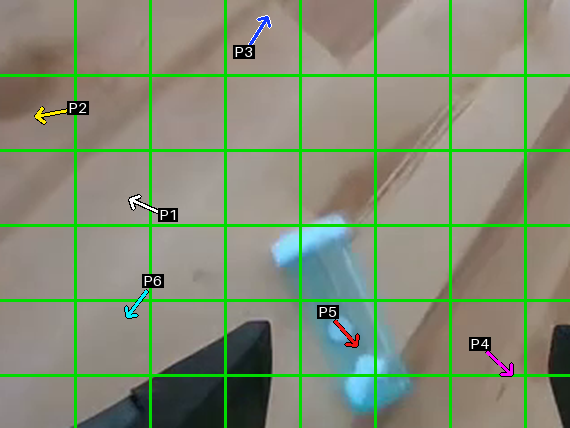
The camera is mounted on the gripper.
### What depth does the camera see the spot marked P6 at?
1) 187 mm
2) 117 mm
1)

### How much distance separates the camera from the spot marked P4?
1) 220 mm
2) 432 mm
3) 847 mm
1)

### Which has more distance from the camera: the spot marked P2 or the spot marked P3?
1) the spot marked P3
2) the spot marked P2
1)

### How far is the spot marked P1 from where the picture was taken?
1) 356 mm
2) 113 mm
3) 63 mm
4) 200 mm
4)

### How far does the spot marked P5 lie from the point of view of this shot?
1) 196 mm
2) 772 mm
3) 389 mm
1)

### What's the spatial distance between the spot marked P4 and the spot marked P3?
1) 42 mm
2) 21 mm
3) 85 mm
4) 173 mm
4)

